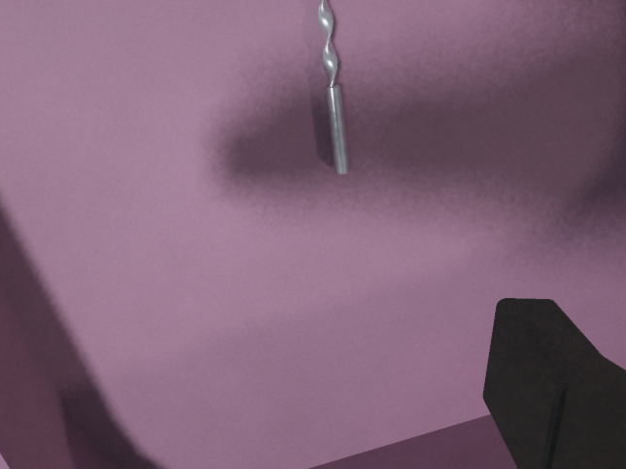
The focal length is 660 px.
I'd like to know the distance between the spot at (398,76) and the tray at (241,240). In millimetres, please.
69 mm.
Let me know the depth of the tray at (241,240). In millimetres, please.
207 mm.
Guess how far the spot at (398,76) is from the lens. In millimetres, please.
191 mm.
Estimate the distance that separates the spot at (37,437) and the spot at (373,431). In millimetres, please.
112 mm.
From this vantage point, how far off is the spot at (529,110)? In millimetres, please.
197 mm.
Of the two, the spot at (373,431) and the spot at (37,437), which one is farther back?
The spot at (373,431).
Tell me the distance between the camera and the spot at (415,345). In millimetres, please.
223 mm.
